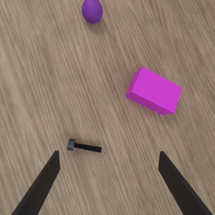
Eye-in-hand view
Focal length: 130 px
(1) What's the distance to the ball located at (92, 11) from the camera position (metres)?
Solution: 0.227 metres
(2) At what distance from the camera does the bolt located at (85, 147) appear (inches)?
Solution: 8.5 inches
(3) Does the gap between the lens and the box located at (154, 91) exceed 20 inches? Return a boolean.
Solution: false
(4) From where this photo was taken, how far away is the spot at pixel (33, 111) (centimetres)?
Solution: 21.8 centimetres
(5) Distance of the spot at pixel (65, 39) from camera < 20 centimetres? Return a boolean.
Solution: false
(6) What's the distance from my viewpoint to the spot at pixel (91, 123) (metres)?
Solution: 0.235 metres
